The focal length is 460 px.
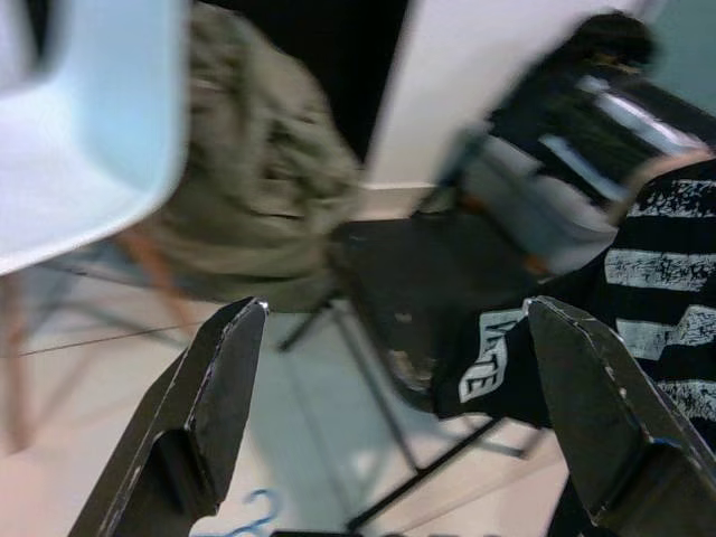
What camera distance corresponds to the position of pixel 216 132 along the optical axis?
2.935ft

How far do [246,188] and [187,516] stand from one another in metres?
0.879

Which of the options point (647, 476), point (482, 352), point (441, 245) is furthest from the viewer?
point (441, 245)

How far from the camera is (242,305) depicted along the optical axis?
10.6 centimetres

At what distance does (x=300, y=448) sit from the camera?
92.6 cm

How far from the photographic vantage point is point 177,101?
662 mm

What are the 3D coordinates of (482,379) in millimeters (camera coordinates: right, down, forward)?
(162, 149, 603)

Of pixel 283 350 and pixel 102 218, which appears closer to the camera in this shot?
pixel 102 218

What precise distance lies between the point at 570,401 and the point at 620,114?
0.736m

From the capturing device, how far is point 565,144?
736 mm

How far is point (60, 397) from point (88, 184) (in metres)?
0.430

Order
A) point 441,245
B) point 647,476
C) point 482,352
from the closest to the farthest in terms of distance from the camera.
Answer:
point 647,476 → point 482,352 → point 441,245

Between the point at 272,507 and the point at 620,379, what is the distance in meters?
0.896

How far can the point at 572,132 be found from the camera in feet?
2.379

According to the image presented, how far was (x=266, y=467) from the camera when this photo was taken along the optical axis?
885mm

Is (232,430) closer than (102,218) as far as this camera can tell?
Yes

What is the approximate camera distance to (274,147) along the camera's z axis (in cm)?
92.0

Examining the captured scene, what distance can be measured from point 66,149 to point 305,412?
681 mm

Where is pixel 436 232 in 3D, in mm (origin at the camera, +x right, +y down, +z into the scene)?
(151, -70, 901)

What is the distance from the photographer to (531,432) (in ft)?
3.544

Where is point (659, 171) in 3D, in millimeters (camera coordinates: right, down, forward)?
(413, -133, 625)

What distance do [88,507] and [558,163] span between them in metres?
0.816

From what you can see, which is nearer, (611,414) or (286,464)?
(611,414)
